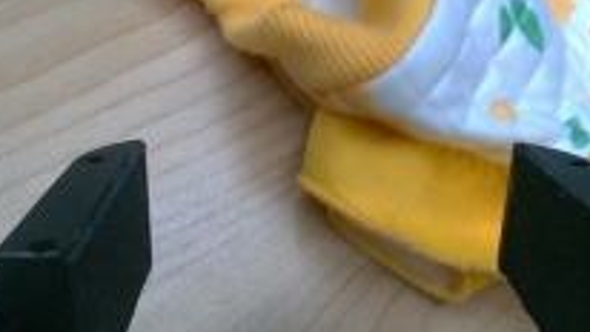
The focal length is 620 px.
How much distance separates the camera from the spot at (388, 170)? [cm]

13.7 cm

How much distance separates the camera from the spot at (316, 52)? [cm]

13.1 cm

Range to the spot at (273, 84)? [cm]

16.7 cm

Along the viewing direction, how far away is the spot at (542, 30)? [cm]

14.7 cm

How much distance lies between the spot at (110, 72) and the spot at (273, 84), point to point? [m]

0.043 m

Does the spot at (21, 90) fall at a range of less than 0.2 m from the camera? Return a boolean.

true

